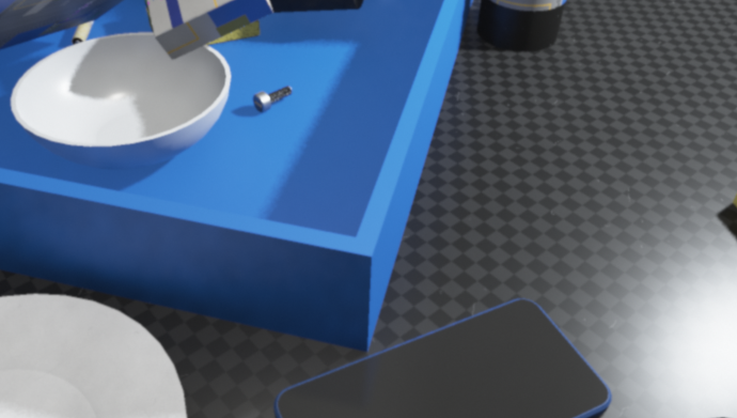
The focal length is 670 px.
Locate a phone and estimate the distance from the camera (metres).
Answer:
(447, 396), 0.333 metres

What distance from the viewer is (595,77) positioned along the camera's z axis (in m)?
0.58

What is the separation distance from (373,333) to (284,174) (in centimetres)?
14.7

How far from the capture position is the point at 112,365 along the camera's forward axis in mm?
337

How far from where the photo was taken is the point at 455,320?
379mm

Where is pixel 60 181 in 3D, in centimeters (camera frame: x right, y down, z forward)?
(-16.0, -1.4, 34.4)

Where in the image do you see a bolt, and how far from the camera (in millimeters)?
[267, 101], 514 millimeters

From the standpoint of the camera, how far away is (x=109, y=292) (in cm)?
38.4

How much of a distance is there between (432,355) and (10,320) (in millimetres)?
227

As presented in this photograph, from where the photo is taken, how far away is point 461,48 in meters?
0.61

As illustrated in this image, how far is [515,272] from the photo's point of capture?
1.338ft

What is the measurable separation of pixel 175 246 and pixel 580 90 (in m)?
0.38

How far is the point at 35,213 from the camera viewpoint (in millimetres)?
352

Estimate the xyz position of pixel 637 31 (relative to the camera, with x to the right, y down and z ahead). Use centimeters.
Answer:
(25.9, -17.1, 64.5)

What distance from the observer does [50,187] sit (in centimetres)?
34.0

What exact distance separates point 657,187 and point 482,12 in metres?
0.24

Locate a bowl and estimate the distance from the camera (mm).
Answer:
(121, 101), 516 mm
